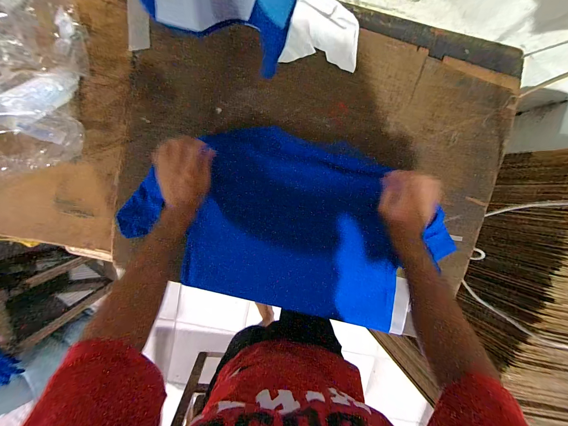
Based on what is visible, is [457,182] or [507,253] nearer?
[457,182]

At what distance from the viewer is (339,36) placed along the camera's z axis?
469 mm

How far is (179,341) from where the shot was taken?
1456 mm

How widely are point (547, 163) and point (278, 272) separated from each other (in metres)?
0.679

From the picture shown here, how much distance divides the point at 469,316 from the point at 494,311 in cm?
6.6

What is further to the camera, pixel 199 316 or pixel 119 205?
pixel 199 316

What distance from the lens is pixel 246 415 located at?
26.6 cm

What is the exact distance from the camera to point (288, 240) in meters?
0.587

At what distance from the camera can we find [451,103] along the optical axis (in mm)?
519

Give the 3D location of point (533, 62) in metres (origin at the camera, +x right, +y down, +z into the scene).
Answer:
(0.548, -0.330, 0.530)

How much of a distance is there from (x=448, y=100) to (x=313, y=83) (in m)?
0.294

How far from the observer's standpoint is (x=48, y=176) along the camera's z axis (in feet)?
1.618

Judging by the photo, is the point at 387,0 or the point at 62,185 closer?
the point at 387,0

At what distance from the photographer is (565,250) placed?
52.0 centimetres

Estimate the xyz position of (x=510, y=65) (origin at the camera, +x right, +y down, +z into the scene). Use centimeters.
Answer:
(47.8, -31.1, 51.0)

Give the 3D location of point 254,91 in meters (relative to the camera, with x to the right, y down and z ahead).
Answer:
(-0.059, -0.244, 0.487)

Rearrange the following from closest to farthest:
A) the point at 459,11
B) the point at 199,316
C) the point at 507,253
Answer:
the point at 459,11 < the point at 507,253 < the point at 199,316

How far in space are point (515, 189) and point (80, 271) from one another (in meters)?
1.764

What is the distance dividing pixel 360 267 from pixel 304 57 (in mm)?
464

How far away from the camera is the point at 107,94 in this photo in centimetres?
48.9

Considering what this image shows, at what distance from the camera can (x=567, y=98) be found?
66.0cm

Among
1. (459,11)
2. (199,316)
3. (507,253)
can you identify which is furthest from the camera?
(199,316)

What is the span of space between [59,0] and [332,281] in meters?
0.781
